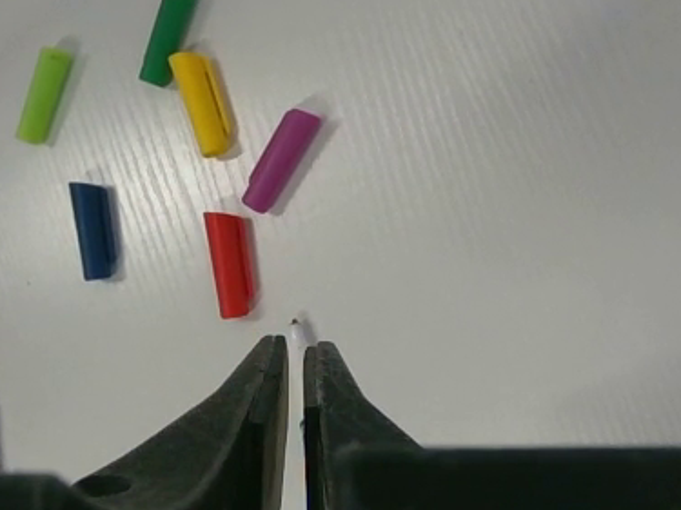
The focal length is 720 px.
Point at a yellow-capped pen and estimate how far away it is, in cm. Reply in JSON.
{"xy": [195, 75], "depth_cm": 27.3}
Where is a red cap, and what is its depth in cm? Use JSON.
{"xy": [227, 235], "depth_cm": 27.2}
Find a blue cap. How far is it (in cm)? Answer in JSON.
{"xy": [89, 198], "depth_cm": 29.3}
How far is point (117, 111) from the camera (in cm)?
29.6
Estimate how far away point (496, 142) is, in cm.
24.5
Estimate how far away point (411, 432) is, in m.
0.259
